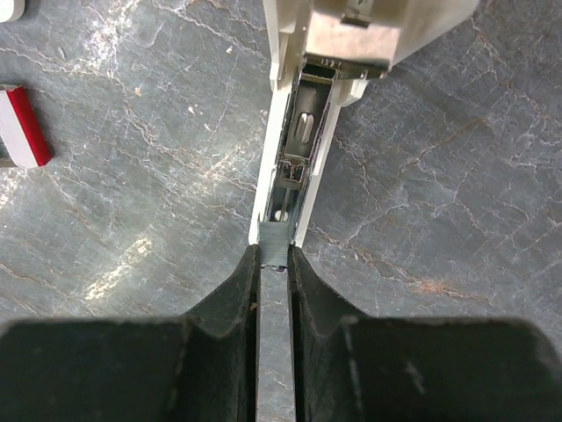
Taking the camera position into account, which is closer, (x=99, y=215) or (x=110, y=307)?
(x=99, y=215)

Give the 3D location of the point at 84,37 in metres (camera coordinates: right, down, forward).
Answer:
(-0.085, -0.076, 0.149)

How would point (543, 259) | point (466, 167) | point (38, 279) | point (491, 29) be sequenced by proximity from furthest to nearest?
1. point (38, 279)
2. point (543, 259)
3. point (466, 167)
4. point (491, 29)

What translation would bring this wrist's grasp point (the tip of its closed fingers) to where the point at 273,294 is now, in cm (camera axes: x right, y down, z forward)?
(-0.2, 3.5, 7.1)

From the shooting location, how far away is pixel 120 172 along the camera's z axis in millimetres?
183

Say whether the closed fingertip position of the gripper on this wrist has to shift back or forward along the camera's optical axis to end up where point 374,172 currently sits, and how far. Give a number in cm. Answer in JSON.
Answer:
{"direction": "forward", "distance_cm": 2.3}

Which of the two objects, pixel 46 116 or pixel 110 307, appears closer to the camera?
pixel 46 116

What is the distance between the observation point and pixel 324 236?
0.636 feet

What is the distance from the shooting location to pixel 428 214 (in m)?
0.182

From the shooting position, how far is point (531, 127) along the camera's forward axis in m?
0.155

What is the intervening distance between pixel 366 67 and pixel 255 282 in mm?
69

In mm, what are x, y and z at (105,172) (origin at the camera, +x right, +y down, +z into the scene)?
(-93, -21, 183)

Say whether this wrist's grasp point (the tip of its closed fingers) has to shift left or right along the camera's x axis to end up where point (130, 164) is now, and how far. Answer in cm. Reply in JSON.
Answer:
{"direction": "left", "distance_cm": 7.6}

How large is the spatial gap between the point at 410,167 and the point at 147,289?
17.8 cm

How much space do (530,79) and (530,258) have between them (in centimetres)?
10.1

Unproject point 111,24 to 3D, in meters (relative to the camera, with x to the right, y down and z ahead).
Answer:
(-0.072, -0.080, 0.145)

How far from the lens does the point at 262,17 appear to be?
14.0cm

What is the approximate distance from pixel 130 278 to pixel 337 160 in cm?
15.3

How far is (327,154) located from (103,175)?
12.0cm

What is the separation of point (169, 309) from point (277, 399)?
0.125 metres

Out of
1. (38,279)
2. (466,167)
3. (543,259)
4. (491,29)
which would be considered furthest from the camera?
(38,279)

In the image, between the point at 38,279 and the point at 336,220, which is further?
the point at 38,279

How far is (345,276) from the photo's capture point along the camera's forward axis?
8.20 inches

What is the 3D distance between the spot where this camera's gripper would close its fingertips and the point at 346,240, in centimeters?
6.1

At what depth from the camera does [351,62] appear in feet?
0.306

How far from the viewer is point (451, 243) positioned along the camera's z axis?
0.190 m

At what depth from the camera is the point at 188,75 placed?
154 millimetres
